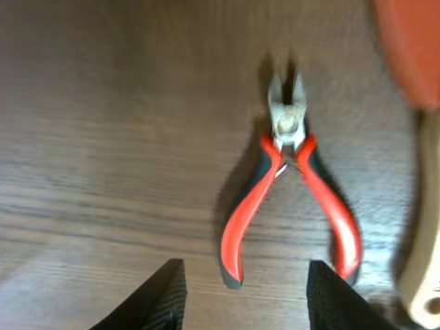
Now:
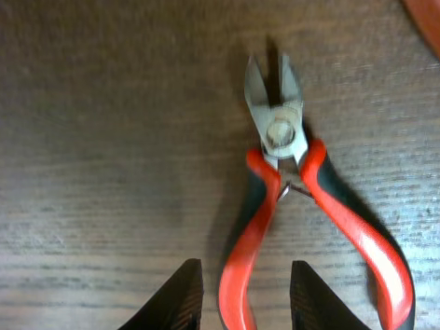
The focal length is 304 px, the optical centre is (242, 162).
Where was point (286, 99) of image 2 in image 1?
[296, 101]
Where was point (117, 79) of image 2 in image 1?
[175, 68]
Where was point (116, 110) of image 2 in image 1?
[169, 90]
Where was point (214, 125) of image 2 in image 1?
[240, 112]
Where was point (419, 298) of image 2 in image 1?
[364, 261]
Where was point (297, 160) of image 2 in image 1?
[296, 147]
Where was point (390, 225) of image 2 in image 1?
[353, 203]
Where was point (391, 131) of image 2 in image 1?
[363, 136]
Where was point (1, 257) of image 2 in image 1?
[46, 192]
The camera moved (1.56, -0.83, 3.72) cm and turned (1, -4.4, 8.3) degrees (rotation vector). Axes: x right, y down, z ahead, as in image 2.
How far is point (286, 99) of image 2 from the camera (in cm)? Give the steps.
Match in image 1: (296, 101)
Lens distortion: small
With the camera's turn undone = (296, 101) rotated by (-1, 4.4, -8.3) degrees = (311, 97)
Shift in x = 311 − 286 = 25 px
Pixels from centre = 311 − 242 = 69 px
Depth = (focal length × move right − pixels from centre × move ahead) / shift = (304 × 1.56 − 69 × 3.72) / 25 = (474.24 − 256.68) / 25 = 217.56 / 25 = 8.7 cm
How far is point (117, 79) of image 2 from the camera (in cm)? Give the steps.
Match in image 1: (175, 68)
Lens distortion: small
With the camera's turn undone = (175, 68) rotated by (-1, 4.4, -8.3) degrees = (187, 84)
Shift in x = 187 − 117 = 70 px
Pixels from centre = 187 − 242 = -55 px
Depth = (focal length × move right − pixels from centre × move ahead) / shift = (304 × 1.56 − (-55) × 3.72) / 70 = (474.24 − (-204.6)) / 70 = 678.84 / 70 = 9.7 cm
